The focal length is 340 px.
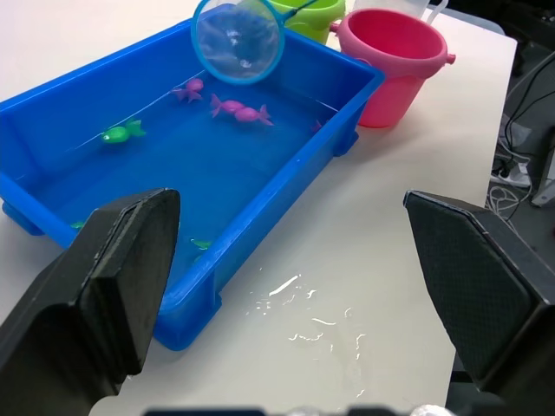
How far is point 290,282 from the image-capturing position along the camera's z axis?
0.259 m

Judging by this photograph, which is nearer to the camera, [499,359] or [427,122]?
[499,359]

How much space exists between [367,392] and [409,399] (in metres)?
0.029

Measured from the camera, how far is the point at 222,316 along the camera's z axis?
23.4 cm

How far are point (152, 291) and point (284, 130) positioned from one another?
0.955 ft

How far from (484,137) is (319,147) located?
28.1cm

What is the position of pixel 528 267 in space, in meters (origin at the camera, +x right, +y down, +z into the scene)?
(0.045, 0.011, 0.060)

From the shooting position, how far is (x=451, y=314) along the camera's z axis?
0.079 m

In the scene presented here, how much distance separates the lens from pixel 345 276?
0.882 ft

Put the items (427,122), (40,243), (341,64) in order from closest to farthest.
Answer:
(40,243), (341,64), (427,122)

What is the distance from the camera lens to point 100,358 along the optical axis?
0.062m

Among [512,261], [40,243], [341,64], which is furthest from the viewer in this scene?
[341,64]

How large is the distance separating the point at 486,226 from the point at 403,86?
30.3cm

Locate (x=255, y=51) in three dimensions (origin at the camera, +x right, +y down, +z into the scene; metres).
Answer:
(-0.020, -0.134, 0.295)

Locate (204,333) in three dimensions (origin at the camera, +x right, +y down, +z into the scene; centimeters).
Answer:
(-4.9, 8.4, 22.5)

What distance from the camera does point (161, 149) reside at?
309 mm

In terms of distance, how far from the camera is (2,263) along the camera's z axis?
0.757 feet

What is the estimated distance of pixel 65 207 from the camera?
0.848 ft

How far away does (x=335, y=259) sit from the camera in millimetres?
276

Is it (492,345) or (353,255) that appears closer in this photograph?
(492,345)

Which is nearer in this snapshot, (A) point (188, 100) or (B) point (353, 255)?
(B) point (353, 255)

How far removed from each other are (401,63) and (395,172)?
103 mm

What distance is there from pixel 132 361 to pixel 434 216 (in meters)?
0.077
